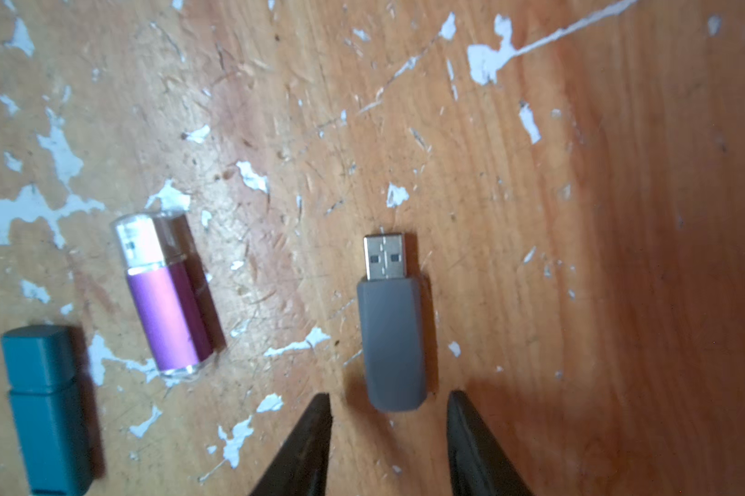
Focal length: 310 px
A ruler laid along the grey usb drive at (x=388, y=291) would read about 0.05 meters.
